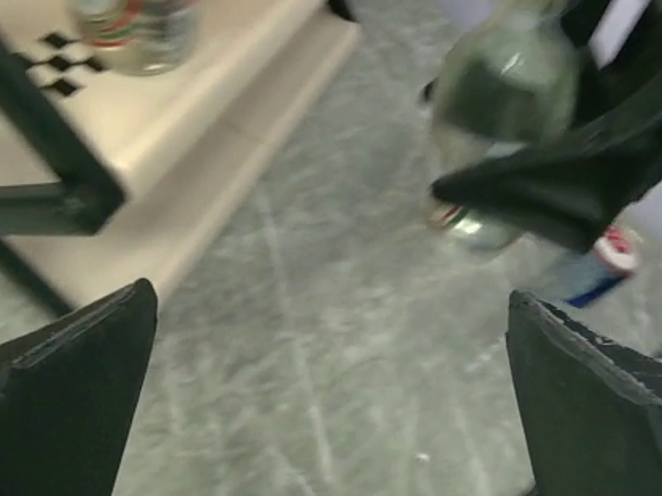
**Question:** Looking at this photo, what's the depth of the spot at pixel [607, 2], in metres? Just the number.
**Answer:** 0.285

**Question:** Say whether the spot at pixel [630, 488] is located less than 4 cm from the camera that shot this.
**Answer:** no

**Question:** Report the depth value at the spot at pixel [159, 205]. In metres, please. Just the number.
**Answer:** 0.524

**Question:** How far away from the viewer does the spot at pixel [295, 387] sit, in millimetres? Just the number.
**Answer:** 504

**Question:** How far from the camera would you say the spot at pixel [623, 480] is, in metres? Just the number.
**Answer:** 0.084

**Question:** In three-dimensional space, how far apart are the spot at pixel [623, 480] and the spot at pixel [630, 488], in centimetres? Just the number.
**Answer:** 0.3

